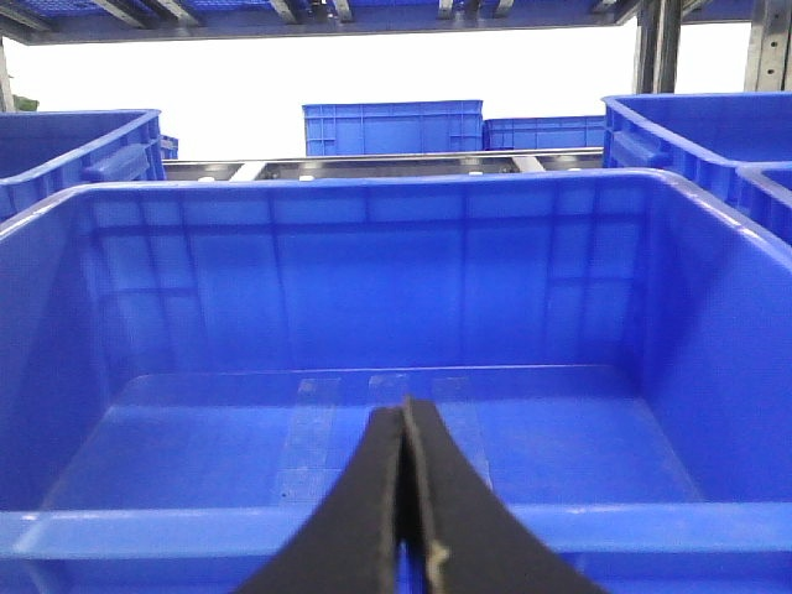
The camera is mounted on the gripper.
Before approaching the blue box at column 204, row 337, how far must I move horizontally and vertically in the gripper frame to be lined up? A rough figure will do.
0.15m left / 0.13m down
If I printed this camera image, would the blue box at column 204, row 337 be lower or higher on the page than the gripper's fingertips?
higher
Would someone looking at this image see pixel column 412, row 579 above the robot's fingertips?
no
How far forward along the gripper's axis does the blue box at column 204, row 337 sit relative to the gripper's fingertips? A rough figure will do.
0.33m
